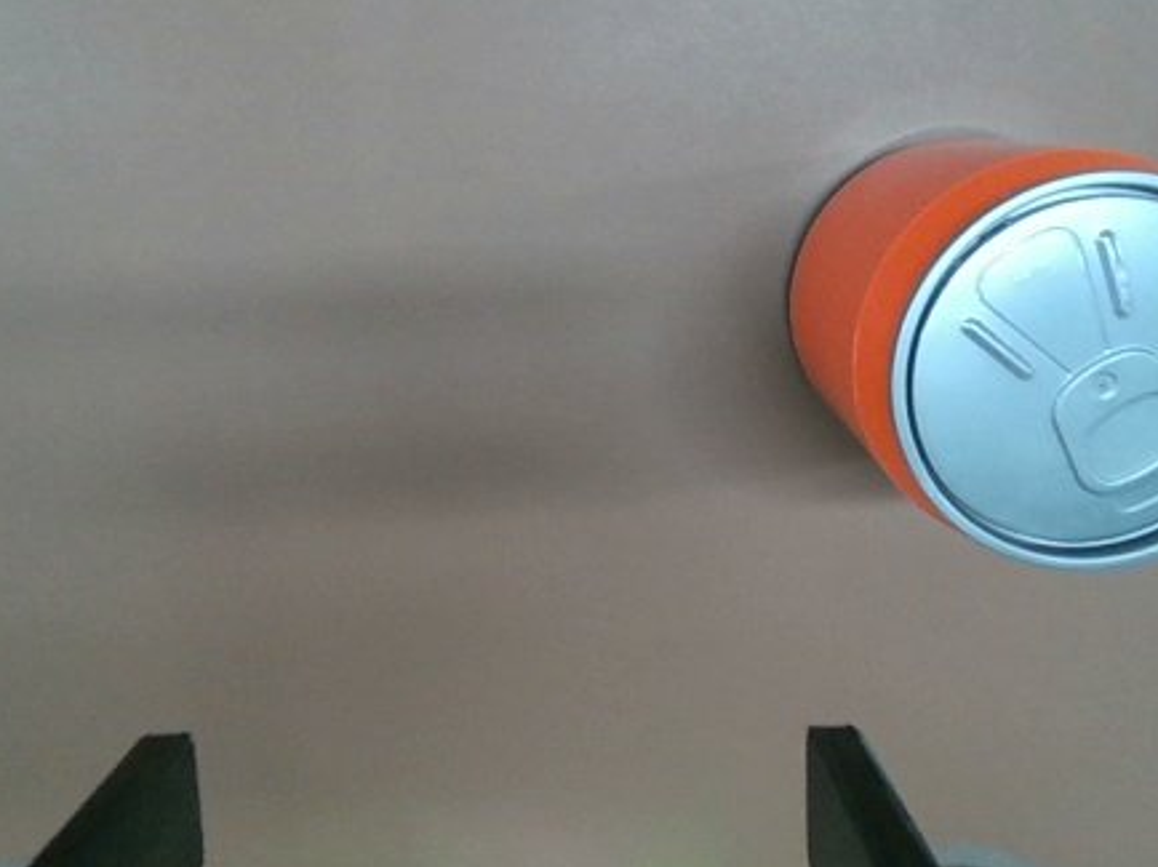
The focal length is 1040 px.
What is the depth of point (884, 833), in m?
0.119
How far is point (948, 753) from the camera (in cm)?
67.2
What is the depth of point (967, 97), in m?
0.580
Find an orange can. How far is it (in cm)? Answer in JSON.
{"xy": [1055, 334], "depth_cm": 41.4}
